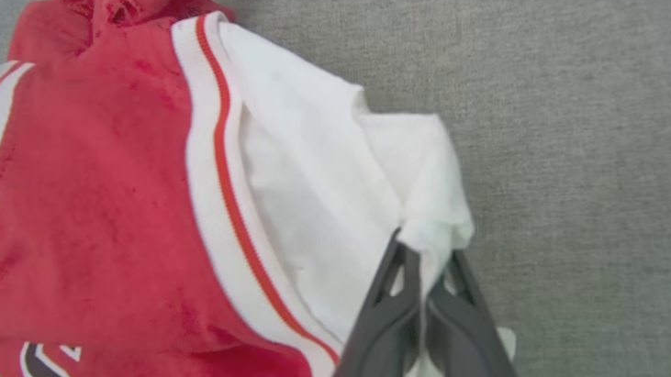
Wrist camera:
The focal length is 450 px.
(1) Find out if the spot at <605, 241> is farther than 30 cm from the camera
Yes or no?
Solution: No.
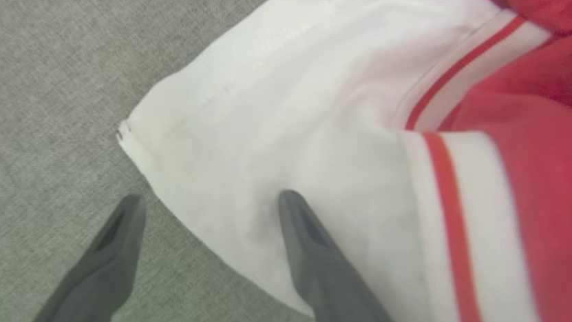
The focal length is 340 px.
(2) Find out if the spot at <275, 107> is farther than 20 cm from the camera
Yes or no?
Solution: No.
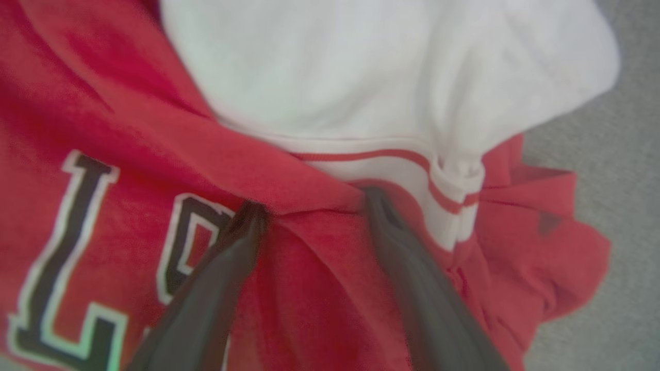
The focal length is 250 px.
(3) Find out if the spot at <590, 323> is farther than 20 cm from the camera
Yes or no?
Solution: No.
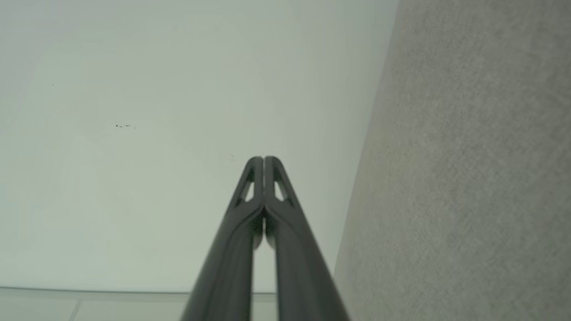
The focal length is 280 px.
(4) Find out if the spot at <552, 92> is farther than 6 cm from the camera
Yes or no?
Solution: Yes.
